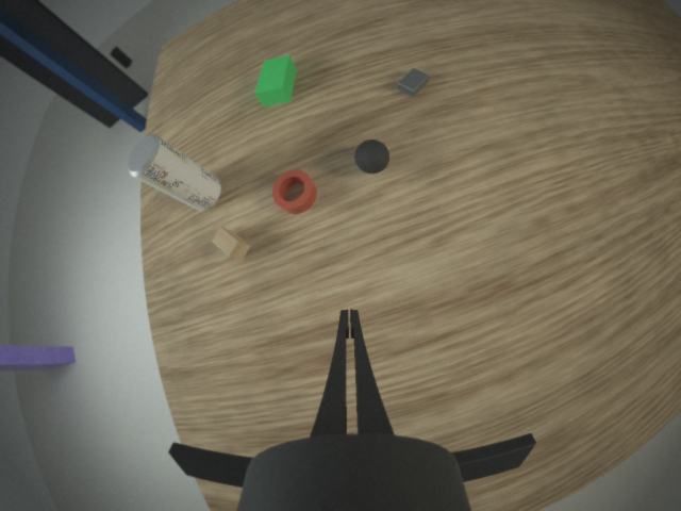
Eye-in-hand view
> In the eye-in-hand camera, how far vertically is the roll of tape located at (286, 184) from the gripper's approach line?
6.8 centimetres up
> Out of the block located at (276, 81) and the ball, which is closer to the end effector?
the ball
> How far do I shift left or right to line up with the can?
19.6 centimetres left
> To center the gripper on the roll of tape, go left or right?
left
